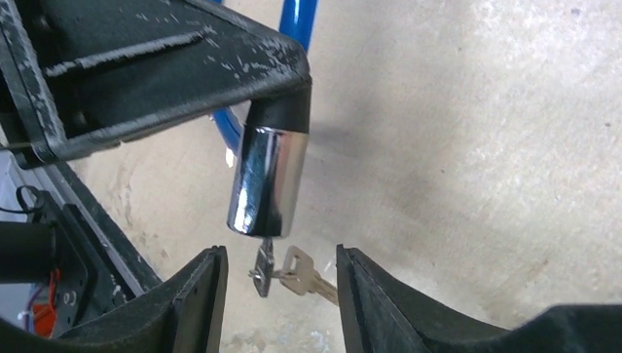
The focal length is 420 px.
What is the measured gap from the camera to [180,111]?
0.430ft

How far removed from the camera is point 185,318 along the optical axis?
0.295 ft

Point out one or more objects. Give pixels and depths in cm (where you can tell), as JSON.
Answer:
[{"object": "chrome lock barrel", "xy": [266, 178], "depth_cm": 14.4}, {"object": "key", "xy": [259, 270]}]

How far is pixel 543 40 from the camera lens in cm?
16.2

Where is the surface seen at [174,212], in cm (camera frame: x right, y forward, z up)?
(-10.3, 31.3, -2.7)

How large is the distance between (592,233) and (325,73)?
14.3 cm

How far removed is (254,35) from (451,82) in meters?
0.092

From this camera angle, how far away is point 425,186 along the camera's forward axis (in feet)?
0.608

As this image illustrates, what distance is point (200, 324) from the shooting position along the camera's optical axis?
105 mm

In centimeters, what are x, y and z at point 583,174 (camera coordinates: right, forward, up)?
(9.3, 14.8, 0.1)

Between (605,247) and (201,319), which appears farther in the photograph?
(605,247)

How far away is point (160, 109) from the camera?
0.131 metres

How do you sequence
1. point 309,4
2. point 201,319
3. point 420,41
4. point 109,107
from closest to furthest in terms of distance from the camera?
point 201,319 < point 109,107 < point 309,4 < point 420,41

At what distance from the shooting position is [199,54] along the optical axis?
0.133m

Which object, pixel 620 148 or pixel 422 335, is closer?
pixel 422 335

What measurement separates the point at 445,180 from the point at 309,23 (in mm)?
85

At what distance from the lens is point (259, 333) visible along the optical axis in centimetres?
23.8

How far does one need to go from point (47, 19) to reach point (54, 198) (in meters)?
0.433
